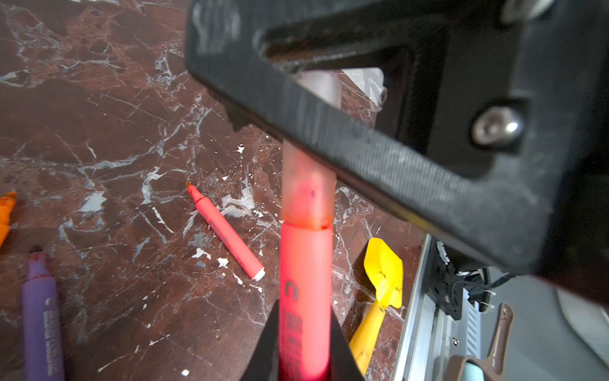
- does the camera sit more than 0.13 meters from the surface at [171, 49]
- Yes.
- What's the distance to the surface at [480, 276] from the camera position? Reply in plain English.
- From the viewpoint of this photo, the surface at [480, 276] is 0.394 meters away.
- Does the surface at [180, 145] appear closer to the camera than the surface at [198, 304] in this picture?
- No.
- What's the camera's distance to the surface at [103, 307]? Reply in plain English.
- Along the camera's viewing axis, the surface at [103, 307] is 0.165 meters out.
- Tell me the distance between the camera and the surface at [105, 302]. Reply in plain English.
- From the viewpoint of this photo, the surface at [105, 302] is 0.167 meters away.
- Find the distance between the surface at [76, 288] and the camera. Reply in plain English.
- As far as I can tell, the surface at [76, 288] is 0.163 meters from the camera.
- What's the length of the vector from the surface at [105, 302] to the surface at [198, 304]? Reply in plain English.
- The distance of the surface at [105, 302] from the surface at [198, 304] is about 0.067 meters.
